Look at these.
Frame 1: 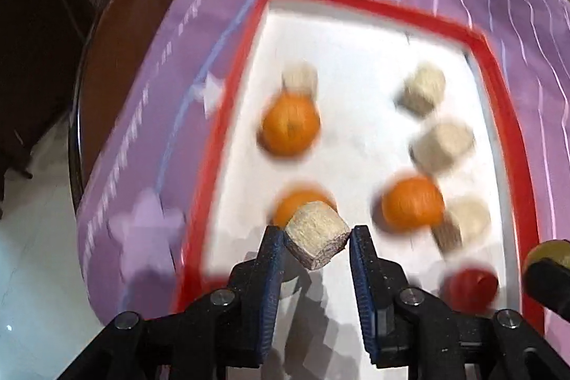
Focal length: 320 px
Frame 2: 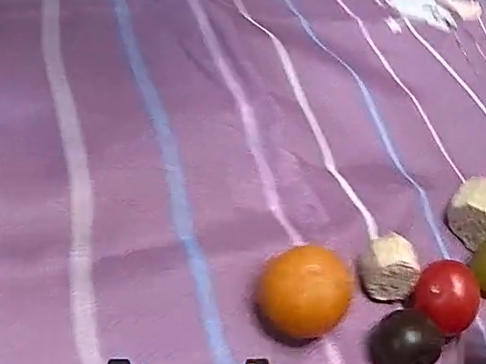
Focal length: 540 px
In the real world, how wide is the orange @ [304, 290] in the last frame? 4 centimetres
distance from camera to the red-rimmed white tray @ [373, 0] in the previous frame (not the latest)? 25 centimetres
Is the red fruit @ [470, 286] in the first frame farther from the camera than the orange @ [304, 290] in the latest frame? nope
